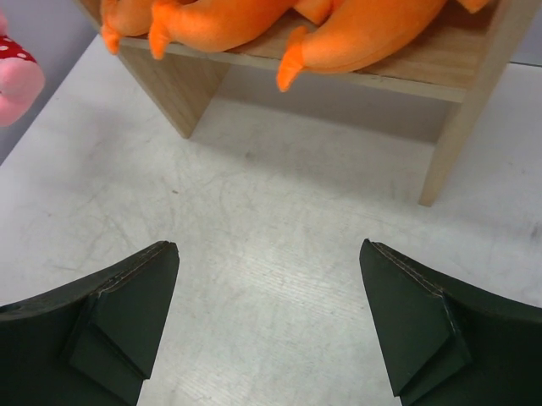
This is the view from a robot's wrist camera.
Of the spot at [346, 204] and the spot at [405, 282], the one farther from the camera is the spot at [346, 204].
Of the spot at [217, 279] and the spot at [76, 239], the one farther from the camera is the spot at [76, 239].
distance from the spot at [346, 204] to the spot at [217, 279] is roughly 20 centimeters
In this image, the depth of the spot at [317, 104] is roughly 53 centimeters.
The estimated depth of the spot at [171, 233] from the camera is 50 centimeters.
